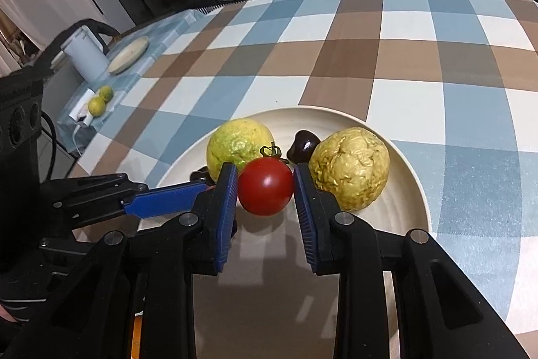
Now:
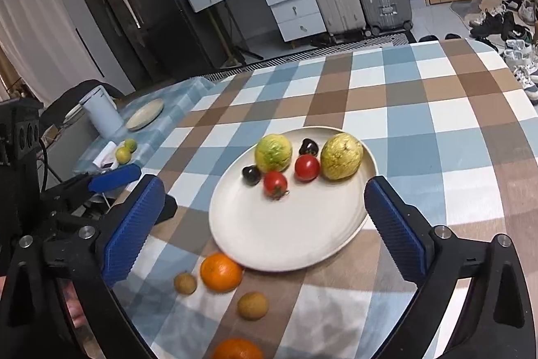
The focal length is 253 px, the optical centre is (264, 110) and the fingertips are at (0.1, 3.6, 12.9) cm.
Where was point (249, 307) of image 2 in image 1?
out of view
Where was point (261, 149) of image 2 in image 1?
[214, 152]
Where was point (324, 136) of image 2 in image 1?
[332, 128]
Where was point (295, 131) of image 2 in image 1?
[287, 111]
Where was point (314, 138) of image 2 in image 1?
[315, 130]
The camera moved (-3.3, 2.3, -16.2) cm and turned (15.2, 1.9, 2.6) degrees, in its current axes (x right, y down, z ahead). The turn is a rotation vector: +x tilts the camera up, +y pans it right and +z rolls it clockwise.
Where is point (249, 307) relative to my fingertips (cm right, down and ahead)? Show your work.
Same point in image 1: out of view, so can't triangulate
Depth by eye ≈ 17.2 cm
Right of the camera ≈ -1.3 cm
Down from the camera ≈ 17.4 cm
Offset = (right, down, depth) − fingertips = (-1.3, 17.4, 17.2) − (0.1, 3.6, 12.9) = (-1.4, 13.8, 4.3) cm
Would the fingertips close on that exact spot? no
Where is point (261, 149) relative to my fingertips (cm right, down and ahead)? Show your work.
Same point in image 1: (214, 152)
Lens distortion: small
With the camera's turn undone = (214, 152) rotated by (-15.2, -1.9, -2.6) degrees = (204, 229)
Shift in y = 229 − 149 = 80 px
Pixels from centre = 229 − 110 = 119 px
Depth = (focal length × move down − pixels from centre × move ahead) ÷ shift = (253 × 2.3 − 119 × (-16.2)) ÷ 80 = (581.9 − (-1927.8)) ÷ 80 = 2509.7 ÷ 80 = 31.4 cm
Right of the camera ≈ -0.4 cm
Down from the camera ≈ 5.0 cm
Offset = (right, down, depth) − fingertips = (-0.4, 5.0, 31.4) − (0.1, 3.6, 12.9) = (-0.5, 1.4, 18.5) cm
Would the fingertips close on that exact spot? no
